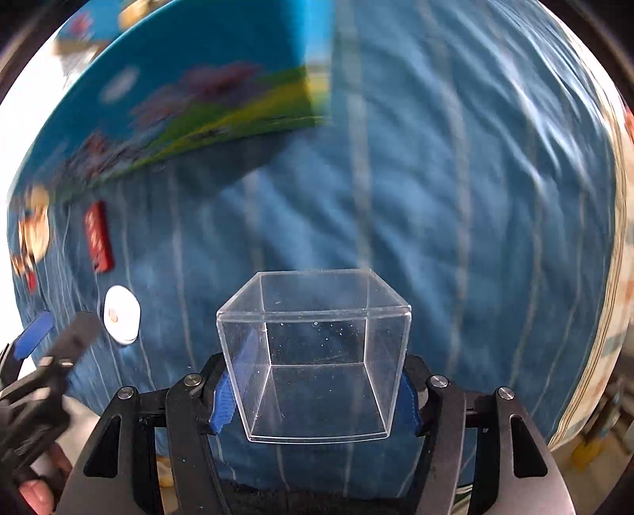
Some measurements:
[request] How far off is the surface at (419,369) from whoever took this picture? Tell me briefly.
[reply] 84 millimetres from the camera.
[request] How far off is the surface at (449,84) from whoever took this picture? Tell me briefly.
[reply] 122 millimetres from the camera.
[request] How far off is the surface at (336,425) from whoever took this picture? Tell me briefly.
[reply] 99 millimetres from the camera.
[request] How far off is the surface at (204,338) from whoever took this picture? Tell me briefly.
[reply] 190 millimetres from the camera.
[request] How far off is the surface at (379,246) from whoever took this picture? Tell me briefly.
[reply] 156 millimetres from the camera.
